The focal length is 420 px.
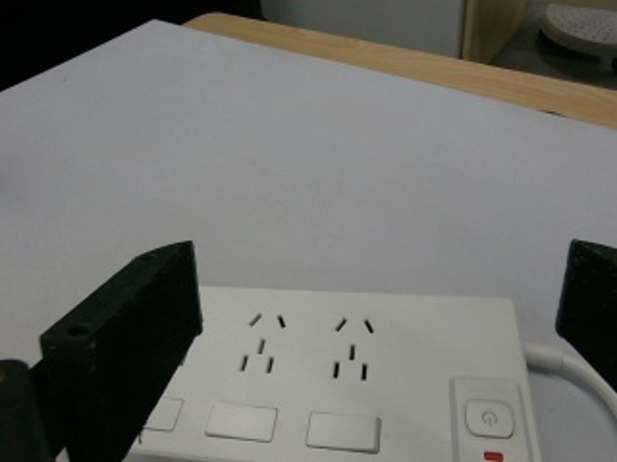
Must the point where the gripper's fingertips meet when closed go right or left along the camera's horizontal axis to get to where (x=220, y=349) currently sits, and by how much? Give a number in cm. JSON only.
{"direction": "left", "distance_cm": 5.9}

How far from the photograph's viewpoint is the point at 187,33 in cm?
56.6

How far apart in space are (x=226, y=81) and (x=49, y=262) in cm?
25.1

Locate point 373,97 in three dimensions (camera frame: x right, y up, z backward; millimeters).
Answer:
(60, 124, -384)

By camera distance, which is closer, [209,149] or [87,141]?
[209,149]

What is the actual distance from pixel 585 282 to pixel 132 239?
286 mm

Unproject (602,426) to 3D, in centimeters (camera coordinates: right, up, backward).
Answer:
(12.9, -8.6, -17.3)

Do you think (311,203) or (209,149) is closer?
(311,203)

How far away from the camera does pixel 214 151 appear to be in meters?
0.365

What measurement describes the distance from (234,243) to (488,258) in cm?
16.3

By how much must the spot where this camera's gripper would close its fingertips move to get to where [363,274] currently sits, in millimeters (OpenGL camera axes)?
(16, -18, -140)

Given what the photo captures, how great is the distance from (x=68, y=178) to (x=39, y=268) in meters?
0.103

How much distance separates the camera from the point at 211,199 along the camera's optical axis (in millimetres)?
322

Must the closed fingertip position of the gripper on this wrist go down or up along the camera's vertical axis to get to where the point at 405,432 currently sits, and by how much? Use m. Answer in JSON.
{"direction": "down", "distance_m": 0.072}

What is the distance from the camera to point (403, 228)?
0.888 ft

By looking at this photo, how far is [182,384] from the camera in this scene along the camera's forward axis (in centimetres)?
19.6

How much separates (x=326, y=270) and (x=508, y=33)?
1.793 meters

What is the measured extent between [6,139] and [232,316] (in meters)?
0.362

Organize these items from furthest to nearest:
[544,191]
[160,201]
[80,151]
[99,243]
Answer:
[80,151], [160,201], [99,243], [544,191]

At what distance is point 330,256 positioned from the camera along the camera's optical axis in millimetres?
265

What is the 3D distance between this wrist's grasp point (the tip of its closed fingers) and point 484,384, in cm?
9.9

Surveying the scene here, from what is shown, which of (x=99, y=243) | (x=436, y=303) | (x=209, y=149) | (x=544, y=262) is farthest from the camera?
(x=209, y=149)

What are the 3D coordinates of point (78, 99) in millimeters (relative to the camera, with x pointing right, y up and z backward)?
(-250, 144, -475)

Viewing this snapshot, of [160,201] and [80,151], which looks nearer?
[160,201]

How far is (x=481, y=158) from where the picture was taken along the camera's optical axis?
0.305m

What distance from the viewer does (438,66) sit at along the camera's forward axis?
43.7 cm

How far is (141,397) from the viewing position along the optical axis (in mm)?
75
